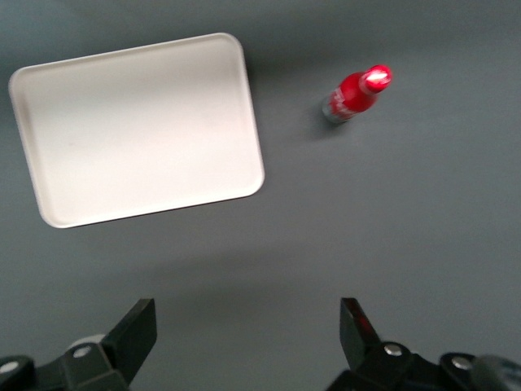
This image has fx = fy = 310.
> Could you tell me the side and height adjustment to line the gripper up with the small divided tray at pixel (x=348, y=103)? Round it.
Small divided tray not found
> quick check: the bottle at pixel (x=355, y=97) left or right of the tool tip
Right
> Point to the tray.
(x=138, y=126)
